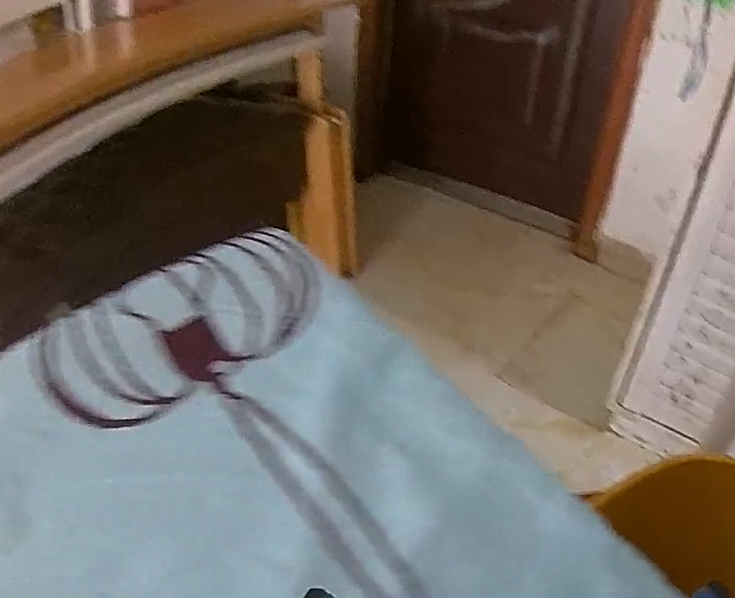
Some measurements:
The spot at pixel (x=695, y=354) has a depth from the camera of 913 millimeters.
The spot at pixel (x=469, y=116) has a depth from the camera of 1787 millimeters.
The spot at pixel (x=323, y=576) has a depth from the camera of 166 millimeters.
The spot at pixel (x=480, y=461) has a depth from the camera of 198 millimeters.
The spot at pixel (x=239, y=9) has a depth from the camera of 1192 millimeters.
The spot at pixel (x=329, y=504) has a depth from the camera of 187 millimeters.
